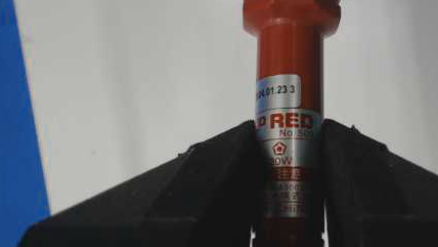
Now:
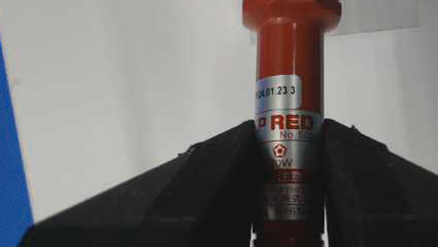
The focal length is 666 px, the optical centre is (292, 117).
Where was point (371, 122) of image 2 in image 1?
[365, 81]
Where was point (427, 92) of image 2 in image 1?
[417, 52]
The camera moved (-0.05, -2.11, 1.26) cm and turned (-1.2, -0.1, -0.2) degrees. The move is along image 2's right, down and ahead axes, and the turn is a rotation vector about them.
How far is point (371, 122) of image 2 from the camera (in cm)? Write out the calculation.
Match in image 1: (365, 81)
Lens distortion: small
Without the rotation = (365, 81) rotated by (1.2, 0.1, 0.2) degrees = (366, 67)
Shift in y = 67 - 122 = -55 px
Pixels from centre = 67 - 117 = -50 px
Depth = (focal length × move down - pixels from centre × move ahead) / shift = (666 × (-2.11) - (-50) × 1.26) / (-55) = (-1405.26 - (-63)) / (-55) = -1342.26 / (-55) = 24.4 cm
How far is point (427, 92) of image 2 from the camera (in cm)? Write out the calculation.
Match in image 1: (417, 52)
Lens distortion: small
Without the rotation = (417, 52) rotated by (1.2, 0.1, 0.2) degrees = (419, 38)
Shift in y = 38 - 92 = -54 px
Pixels from centre = 38 - 117 = -79 px
Depth = (focal length × move down - pixels from centre × move ahead) / shift = (666 × (-2.11) - (-79) × 1.26) / (-54) = (-1405.26 - (-99.54)) / (-54) = -1305.72 / (-54) = 24.2 cm
